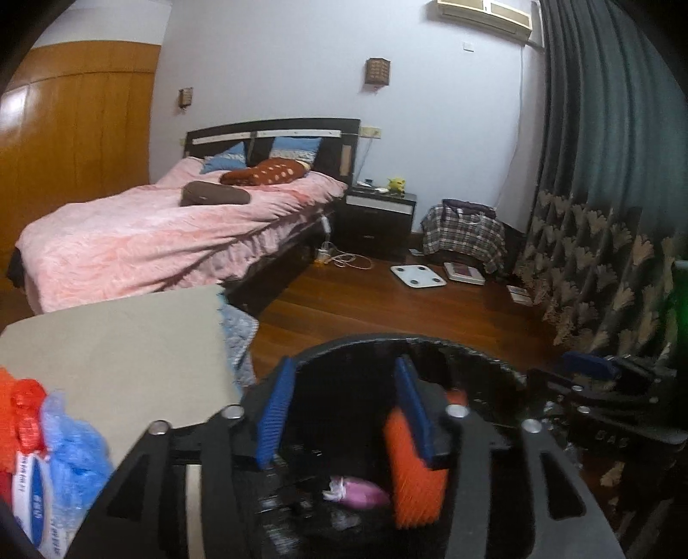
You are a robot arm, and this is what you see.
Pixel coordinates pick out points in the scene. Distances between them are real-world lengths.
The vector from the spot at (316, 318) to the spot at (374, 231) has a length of 0.86 m.
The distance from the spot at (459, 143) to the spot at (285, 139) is 1.39 m.
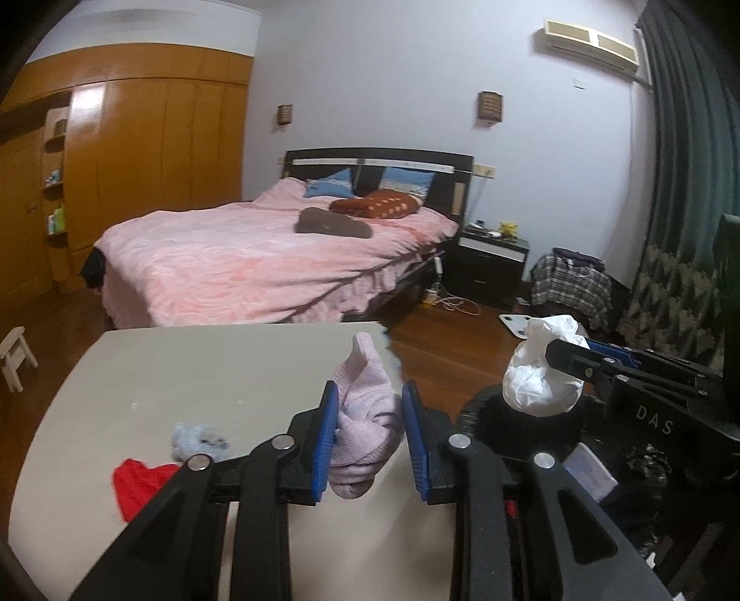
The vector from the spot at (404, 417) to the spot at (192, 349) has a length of 0.42 m.
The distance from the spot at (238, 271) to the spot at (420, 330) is 1.04 m.
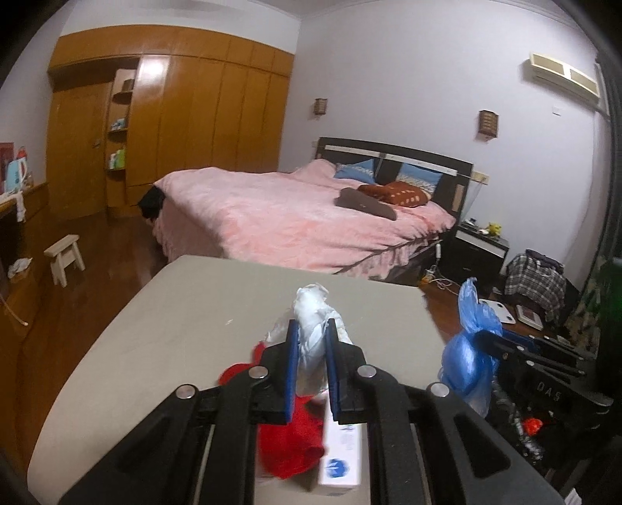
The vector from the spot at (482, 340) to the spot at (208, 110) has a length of 3.33 m.
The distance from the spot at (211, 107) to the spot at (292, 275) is 3.01 m.
